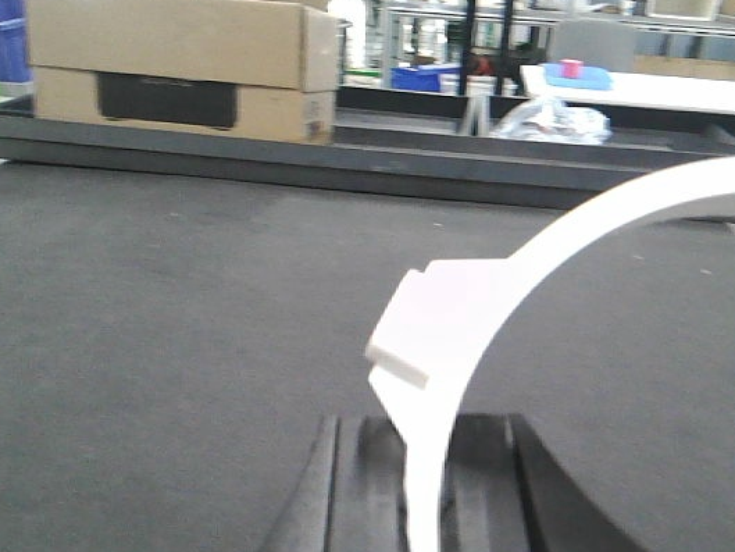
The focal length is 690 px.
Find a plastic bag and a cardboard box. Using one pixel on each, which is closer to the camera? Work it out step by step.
Plastic bag: at (543, 120), depth ≈ 184.2 cm
Cardboard box: at (139, 59), depth ≈ 113.5 cm
Comparison: 113.5 < 184.2
Answer: cardboard box
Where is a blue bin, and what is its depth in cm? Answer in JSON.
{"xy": [0, 10], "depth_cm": 209.4}
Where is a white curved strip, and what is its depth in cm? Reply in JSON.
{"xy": [445, 314], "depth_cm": 12.8}
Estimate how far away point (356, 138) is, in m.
1.389
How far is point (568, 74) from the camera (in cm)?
248.3
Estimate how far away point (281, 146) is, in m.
1.140
